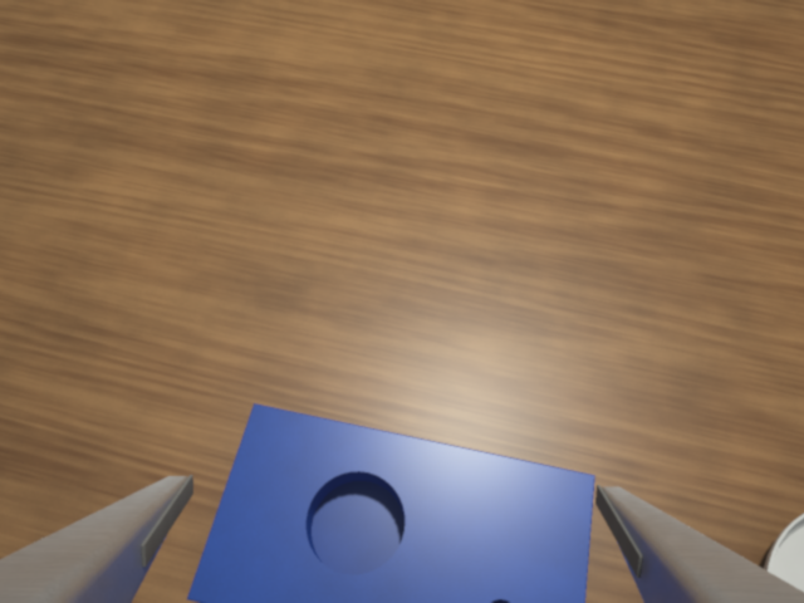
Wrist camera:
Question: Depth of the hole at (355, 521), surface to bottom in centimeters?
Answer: 1.8 cm

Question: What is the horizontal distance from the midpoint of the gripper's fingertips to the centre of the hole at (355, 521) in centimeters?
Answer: 2.0 cm

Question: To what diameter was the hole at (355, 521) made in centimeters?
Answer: 3.9 cm

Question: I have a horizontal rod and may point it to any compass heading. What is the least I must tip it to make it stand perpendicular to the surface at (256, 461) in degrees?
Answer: 90°

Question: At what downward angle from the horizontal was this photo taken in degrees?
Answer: 62°

